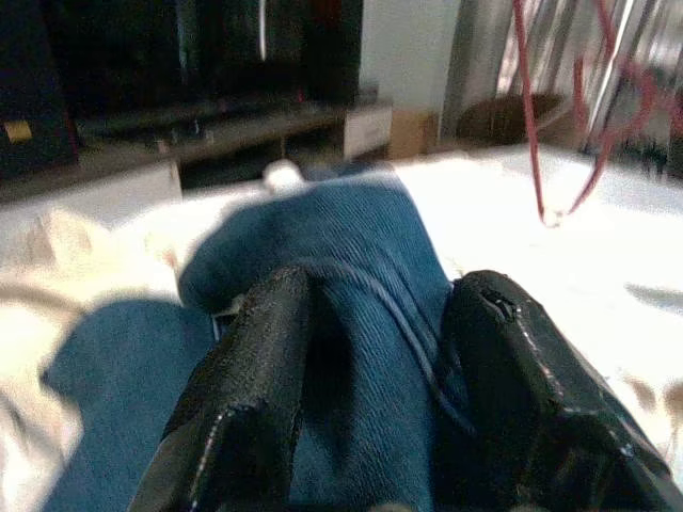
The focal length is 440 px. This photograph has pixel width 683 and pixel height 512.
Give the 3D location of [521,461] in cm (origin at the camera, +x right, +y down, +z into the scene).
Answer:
(2.6, 3.1, 6.5)

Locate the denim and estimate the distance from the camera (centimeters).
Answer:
[374,277], 9.5 centimeters

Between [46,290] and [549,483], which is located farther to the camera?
[46,290]

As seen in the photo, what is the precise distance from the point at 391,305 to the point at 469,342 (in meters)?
0.02

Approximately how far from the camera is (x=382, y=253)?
100mm

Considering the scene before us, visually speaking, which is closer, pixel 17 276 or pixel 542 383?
pixel 542 383

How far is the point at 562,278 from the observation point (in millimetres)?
415

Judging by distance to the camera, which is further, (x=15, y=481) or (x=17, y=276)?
(x=17, y=276)

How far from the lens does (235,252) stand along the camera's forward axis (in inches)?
5.27

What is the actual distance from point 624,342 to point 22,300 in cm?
45.1

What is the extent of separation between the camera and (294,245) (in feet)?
0.37

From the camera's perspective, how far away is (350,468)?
0.268 feet

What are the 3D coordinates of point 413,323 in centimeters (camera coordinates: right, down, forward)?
(1.4, 1.5, 9.4)

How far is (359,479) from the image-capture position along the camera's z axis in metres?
0.08

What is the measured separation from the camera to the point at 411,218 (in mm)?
112

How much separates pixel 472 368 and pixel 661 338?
1.047 feet

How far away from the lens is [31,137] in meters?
1.01

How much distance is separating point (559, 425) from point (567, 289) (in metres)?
0.37
